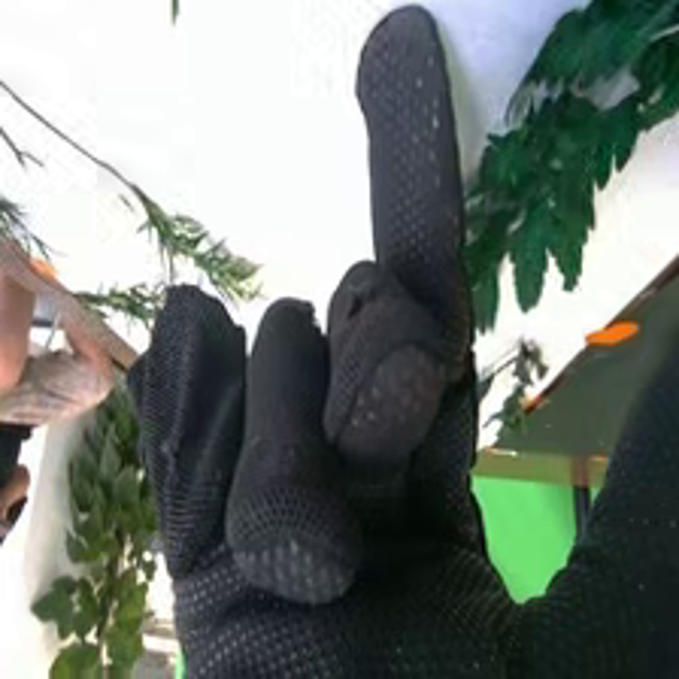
which is deeper the spot at (50, 216) or the spot at (83, 438)
=> The spot at (83, 438)
Could you estimate how far the spot at (616, 140) is from the camera, in cm?
=> Roughly 10.0 cm
Find out if the spot at (80, 516) is farther than 100 cm from the camera
Return a boolean.
=> True
Along the viewing direction, how far away is the spot at (225, 225), in cm?
=> Roughly 14.5 cm
I'd like the distance from the camera to the spot at (134, 474). Answer in cm.
=> Roughly 261.9 cm
